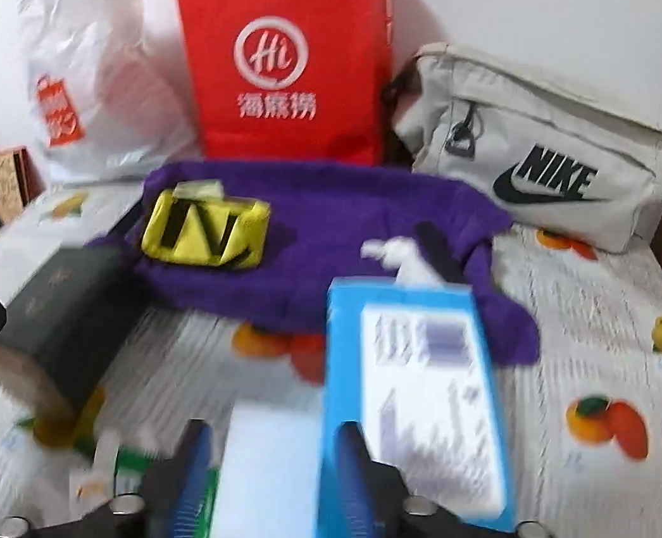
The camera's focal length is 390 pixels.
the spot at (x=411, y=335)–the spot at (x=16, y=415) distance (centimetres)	28.0
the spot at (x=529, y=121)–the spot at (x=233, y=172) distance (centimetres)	32.9
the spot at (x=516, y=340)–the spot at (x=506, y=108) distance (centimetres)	24.5
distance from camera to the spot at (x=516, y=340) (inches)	10.1
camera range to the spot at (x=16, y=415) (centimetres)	20.2
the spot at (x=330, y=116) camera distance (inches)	16.5
